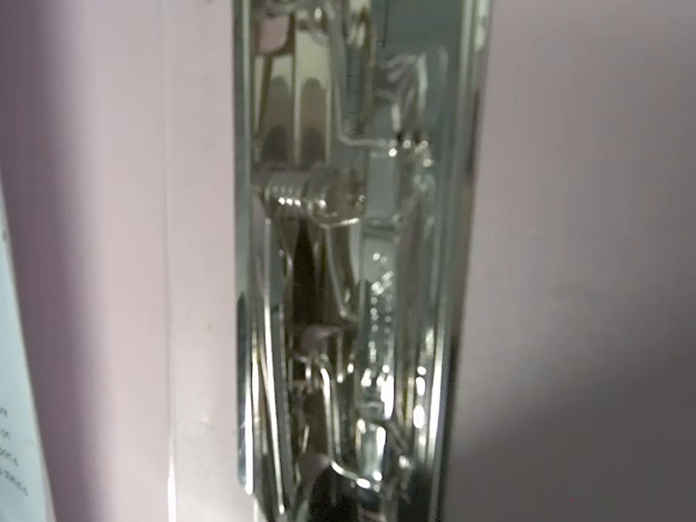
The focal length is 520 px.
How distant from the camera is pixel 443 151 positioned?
7.2 cm

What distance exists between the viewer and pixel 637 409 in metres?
0.068

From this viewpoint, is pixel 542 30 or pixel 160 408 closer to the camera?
pixel 542 30

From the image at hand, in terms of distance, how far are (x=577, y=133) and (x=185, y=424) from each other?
8.3 cm

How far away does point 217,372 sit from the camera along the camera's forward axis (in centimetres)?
9.5

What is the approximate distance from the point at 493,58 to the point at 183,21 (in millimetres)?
51

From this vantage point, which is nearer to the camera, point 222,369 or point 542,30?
point 542,30

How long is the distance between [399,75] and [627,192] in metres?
0.032

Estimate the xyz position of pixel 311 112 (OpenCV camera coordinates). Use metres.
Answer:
(-0.006, -0.020, 0.078)

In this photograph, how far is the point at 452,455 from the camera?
0.078 metres

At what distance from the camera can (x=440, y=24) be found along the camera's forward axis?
70 mm

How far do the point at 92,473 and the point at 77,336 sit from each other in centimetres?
3.1

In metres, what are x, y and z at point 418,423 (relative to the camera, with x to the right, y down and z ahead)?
(0.010, 0.023, 0.079)

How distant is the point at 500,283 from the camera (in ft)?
0.237

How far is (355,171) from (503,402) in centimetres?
3.7

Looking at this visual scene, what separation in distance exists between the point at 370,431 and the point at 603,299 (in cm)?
3.7

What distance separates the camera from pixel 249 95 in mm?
75

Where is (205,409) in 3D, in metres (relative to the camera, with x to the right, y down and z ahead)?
(-0.028, 0.027, 0.098)

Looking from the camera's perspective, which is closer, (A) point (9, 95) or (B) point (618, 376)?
(B) point (618, 376)

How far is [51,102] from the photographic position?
0.102 metres

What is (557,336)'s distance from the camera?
7.1 centimetres
